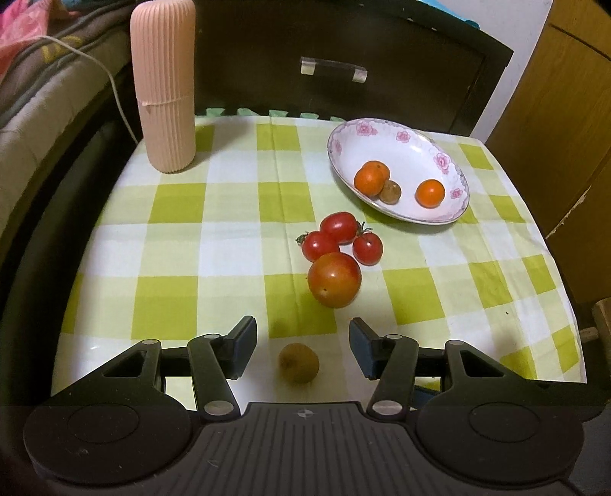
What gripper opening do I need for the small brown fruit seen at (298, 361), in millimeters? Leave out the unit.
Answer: 28
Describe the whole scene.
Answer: A table with a checked cloth holds several tomatoes, a small round brown fruit and a floral-rimmed dish with more produce in it. A tall ribbed pink object stands near the back left corner, and a dark panel with a metal handle is behind the table. Two black gripper fingers reach in from the bottom of the view.
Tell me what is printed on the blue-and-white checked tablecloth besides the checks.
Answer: The checked tablecloth is yellow-green and white, not blue and white, and I see no other print on it.
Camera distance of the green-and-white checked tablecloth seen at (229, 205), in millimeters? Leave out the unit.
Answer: 266
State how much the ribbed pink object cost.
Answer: Can't tell from the photo.
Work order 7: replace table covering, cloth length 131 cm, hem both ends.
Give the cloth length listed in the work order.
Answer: 131 cm
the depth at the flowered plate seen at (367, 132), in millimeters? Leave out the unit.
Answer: 340
